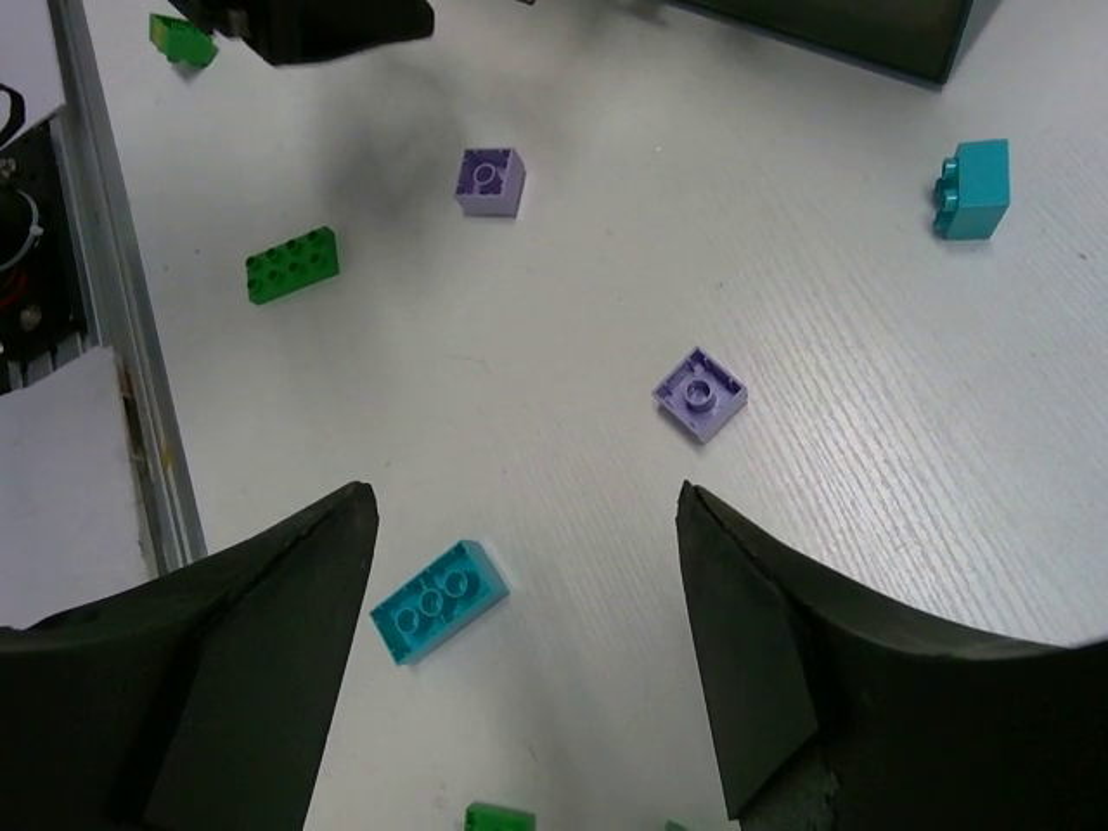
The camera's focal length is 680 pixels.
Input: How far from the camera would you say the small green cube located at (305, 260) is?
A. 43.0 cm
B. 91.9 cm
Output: A
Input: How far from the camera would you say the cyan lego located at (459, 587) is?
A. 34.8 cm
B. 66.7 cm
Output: A
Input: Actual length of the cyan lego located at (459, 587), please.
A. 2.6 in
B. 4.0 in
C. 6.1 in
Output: A
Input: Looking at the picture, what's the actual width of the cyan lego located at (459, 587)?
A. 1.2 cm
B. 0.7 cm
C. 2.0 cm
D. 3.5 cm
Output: D
